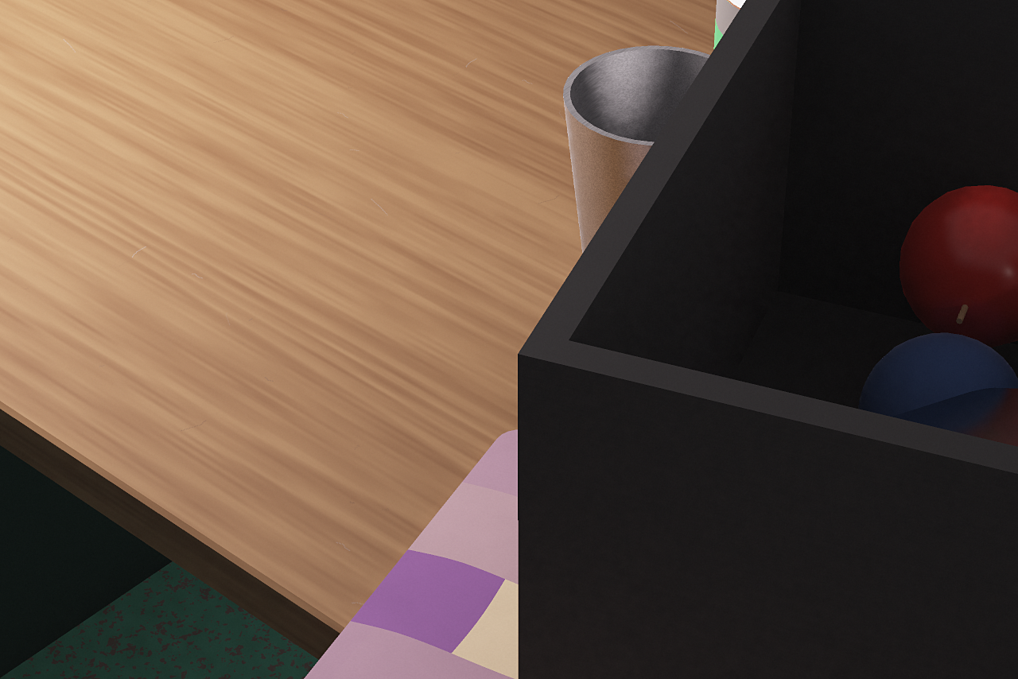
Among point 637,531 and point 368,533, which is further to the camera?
point 368,533

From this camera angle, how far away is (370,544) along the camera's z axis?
95.3cm

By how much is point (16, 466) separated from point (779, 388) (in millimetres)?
787

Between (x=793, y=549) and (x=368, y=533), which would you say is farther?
(x=368, y=533)

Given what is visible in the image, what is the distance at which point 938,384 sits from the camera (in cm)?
92.5

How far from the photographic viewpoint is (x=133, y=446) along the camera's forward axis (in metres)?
1.002

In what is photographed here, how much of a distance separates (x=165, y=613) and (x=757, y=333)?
2.793ft

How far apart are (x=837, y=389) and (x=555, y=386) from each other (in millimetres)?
281

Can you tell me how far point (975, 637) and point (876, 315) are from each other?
1.042 ft

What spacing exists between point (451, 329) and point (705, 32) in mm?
292

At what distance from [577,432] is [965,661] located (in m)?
0.145

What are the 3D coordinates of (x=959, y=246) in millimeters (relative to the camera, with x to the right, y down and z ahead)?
(178, -37, 944)

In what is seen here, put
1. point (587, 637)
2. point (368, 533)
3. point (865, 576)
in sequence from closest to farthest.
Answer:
point (865, 576), point (587, 637), point (368, 533)

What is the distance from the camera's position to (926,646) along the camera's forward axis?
77.5 centimetres

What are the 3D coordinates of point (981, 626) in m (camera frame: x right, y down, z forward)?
(0.150, 0.091, 0.761)

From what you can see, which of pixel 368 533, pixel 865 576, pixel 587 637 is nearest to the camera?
pixel 865 576

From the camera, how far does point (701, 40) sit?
1267 mm

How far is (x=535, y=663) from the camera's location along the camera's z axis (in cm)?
85.0

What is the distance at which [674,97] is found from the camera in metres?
1.064

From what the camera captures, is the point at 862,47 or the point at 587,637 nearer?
the point at 587,637

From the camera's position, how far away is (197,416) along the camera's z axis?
1.018 meters

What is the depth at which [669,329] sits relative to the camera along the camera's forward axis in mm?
900

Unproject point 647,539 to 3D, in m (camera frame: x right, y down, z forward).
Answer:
(0.046, 0.066, 0.794)
